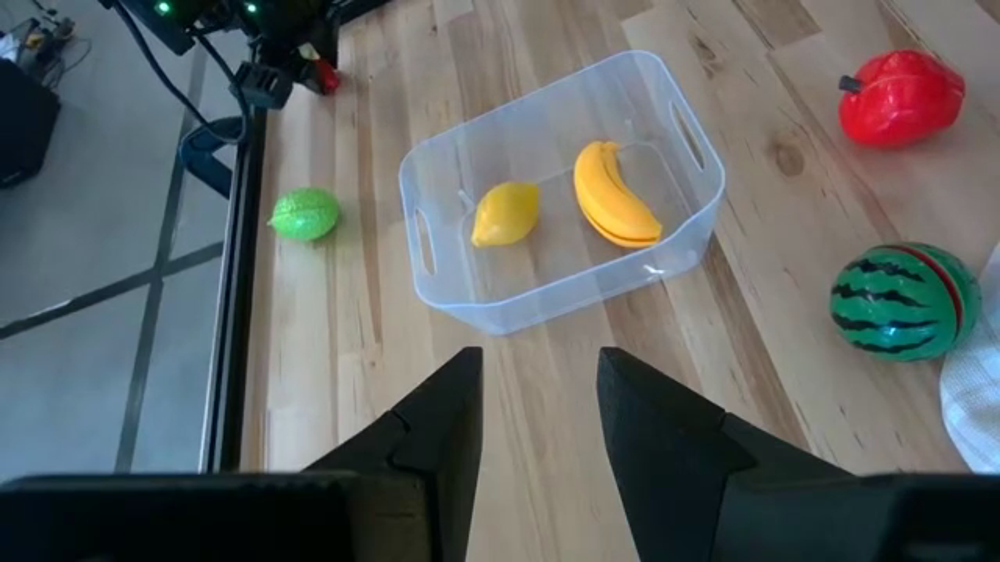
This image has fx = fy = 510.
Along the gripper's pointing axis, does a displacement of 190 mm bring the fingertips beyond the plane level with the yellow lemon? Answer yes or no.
no
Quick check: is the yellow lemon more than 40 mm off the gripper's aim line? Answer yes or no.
no
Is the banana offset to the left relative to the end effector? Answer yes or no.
no
